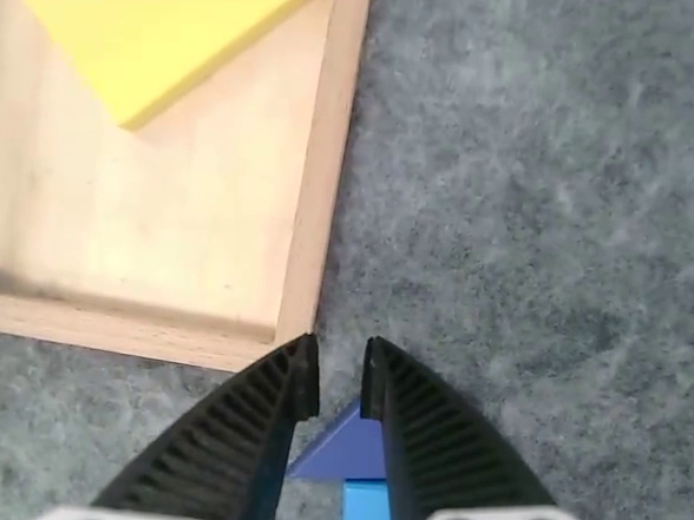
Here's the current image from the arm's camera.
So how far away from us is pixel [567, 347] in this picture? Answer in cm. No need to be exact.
Roughly 16 centimeters
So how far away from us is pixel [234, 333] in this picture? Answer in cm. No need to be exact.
Roughly 16 centimeters
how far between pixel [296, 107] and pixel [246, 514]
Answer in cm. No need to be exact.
Roughly 11 centimeters
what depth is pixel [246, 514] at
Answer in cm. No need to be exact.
Roughly 8 centimeters
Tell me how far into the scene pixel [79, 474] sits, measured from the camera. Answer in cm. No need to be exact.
Roughly 16 centimeters
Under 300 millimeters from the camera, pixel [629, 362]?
Yes
